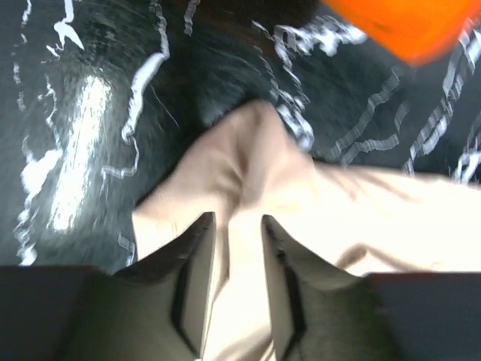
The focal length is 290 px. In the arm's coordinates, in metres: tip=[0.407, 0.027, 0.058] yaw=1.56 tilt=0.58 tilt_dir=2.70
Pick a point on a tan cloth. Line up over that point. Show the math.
Tan cloth: pixel (244, 172)
Spot straight below the gripper: (224, 197)
Error right in the image ≈ 0.012 m
Error up in the image ≈ 0.015 m
Image right, in the arm's axes = (cos(yaw), sin(yaw)) = (cos(1.56), sin(1.56)) = (0.011, 1.000)
Image up, in the arm's axes = (-sin(yaw), cos(yaw)) = (-1.000, 0.011)
Move = error right × image right + error up × image up = 0.012 × (0.011, 1.000) + 0.015 × (-1.000, 0.011) = (-0.015, 0.012) m
Goal = tip + move = (0.407, 0.027) + (-0.015, 0.012) = (0.392, 0.039) m
Distance to move = √((-0.015)² + 0.012²) = 0.019 m
Lined up before moving (within 0.02 m)? 0.019 < 0.02, so yes
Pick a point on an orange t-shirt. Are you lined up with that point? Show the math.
Orange t-shirt: pixel (419, 30)
Spot straight below the gripper: (224, 197)
Error right in the image ≈ 0.051 m
Error up in the image ≈ 0.085 m
Image right, in the arm's axes = (cos(yaw), sin(yaw)) = (cos(1.56), sin(1.56)) = (0.011, 1.000)
Image up, in the arm's axes = (-sin(yaw), cos(yaw)) = (-1.000, 0.011)
Move = error right × image right + error up × image up = 0.051 × (0.011, 1.000) + 0.085 × (-1.000, 0.011) = (-0.084, 0.052) m
Goal = tip + move = (0.407, 0.027) + (-0.084, 0.052) = (0.323, 0.079) m
Distance to move = √((-0.084)² + 0.052²) = 0.099 m
Lined up (within 0.02 m)? 0.099 ≥ 0.02, so no
